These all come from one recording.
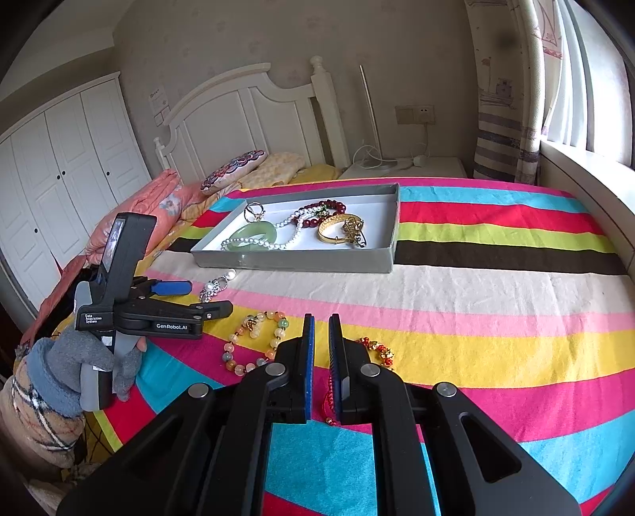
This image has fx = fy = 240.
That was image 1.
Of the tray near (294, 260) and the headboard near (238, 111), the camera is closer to the tray.
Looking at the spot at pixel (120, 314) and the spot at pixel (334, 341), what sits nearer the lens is the spot at pixel (334, 341).
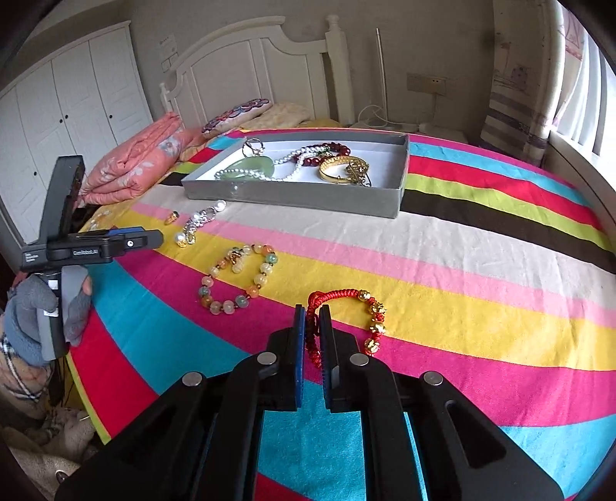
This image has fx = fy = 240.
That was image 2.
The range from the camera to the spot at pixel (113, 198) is 90 centimetres.
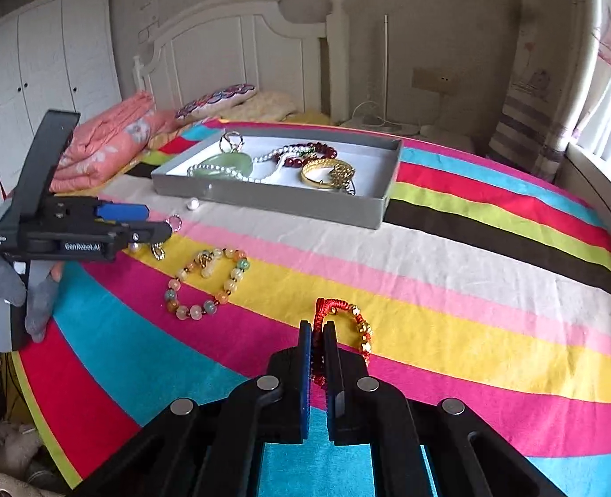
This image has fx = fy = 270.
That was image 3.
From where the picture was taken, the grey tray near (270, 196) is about 25 centimetres away.
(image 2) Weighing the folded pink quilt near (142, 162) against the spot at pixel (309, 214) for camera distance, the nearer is the spot at pixel (309, 214).
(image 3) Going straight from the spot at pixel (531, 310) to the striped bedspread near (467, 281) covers 6 centimetres.
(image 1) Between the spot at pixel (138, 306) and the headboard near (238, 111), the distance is 134 centimetres.
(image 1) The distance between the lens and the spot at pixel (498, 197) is 31 centimetres.
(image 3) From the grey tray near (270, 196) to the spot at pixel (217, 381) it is 17 centimetres.
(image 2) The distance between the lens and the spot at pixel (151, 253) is 24 centimetres.
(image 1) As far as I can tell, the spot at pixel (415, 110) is 86 centimetres from the camera.
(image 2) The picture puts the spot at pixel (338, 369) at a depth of 7 centimetres.
